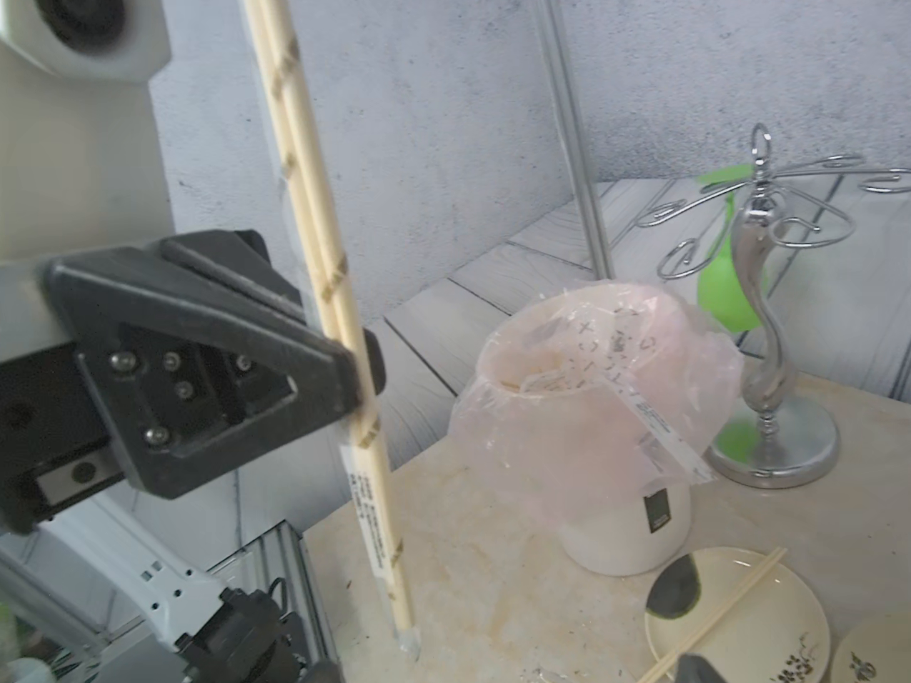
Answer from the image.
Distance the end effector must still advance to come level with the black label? 31.0 cm
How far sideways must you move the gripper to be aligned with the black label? right by 14.2 cm
